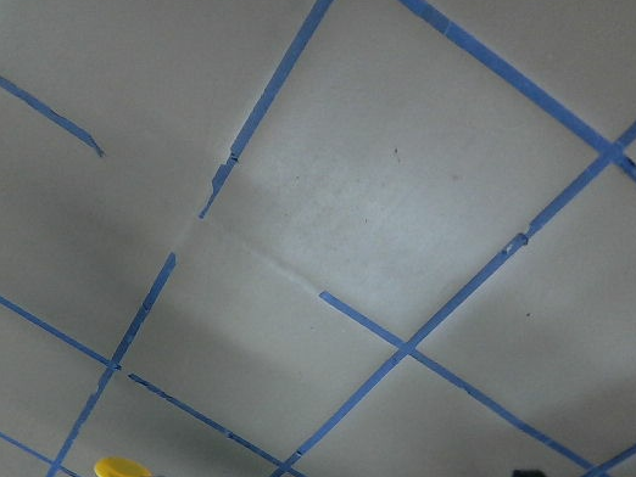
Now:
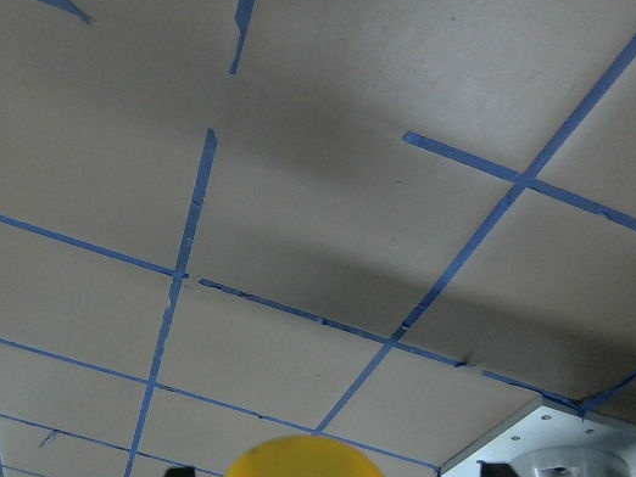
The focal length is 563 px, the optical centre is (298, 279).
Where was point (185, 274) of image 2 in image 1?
[118, 366]
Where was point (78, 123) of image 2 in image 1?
[67, 224]
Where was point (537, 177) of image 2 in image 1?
[416, 348]
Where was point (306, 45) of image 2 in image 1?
[259, 212]
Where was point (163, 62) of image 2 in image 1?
[149, 197]
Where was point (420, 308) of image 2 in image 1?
[314, 439]
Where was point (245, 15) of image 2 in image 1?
[219, 181]
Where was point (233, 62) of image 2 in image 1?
[202, 210]
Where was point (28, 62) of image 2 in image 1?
[43, 171]
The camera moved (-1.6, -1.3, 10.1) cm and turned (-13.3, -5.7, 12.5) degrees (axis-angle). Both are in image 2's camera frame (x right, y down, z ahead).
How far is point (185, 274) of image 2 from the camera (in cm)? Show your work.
Match in image 1: (118, 366)
Lens distortion: small
Without the rotation = (118, 366) rotated by (13.3, 5.7, -12.5) degrees = (188, 264)
Shift in y = 264 - 274 = -10 px
Pixels from centre = 264 - 279 = -15 px
Depth = (focal length × move down - pixels from centre × move ahead) / shift = (563 × (-1.3) - (-15) × 10.1) / (-10) = (-731.9 - (-151.5)) / (-10) = -580.4 / (-10) = 58.0 cm
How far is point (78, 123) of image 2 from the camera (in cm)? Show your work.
Match in image 1: (67, 224)
Lens distortion: small
Without the rotation = (67, 224) rotated by (13.3, 5.7, -12.5) degrees = (102, 139)
Shift in x = 102 - 78 = 24 px
Pixels from centre = 102 - 298 = -196 px
Depth = (focal length × move right - pixels from centre × move ahead) / shift = (563 × (-1.6) - (-196) × 10.1) / 24 = (-900.8 - (-1979.6)) / 24 = 1078.8 / 24 = 44.9 cm
